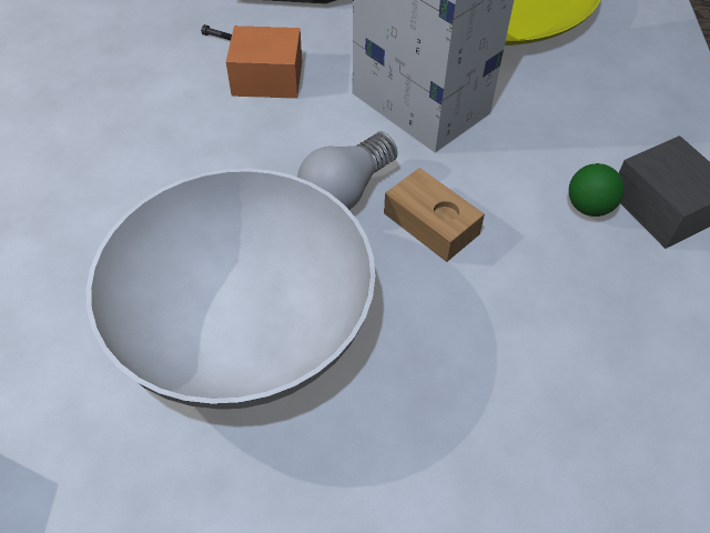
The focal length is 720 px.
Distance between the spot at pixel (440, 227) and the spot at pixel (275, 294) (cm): 13
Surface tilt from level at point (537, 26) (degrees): 0
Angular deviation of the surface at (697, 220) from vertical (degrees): 0
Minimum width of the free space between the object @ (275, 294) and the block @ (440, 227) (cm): 6
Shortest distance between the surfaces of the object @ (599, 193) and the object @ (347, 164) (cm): 13
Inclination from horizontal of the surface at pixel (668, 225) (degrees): 90
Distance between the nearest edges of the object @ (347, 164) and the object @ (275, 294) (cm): 2
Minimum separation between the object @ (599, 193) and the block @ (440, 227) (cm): 7
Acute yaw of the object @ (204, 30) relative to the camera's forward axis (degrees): 67
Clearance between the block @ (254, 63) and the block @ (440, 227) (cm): 14
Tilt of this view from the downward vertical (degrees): 36
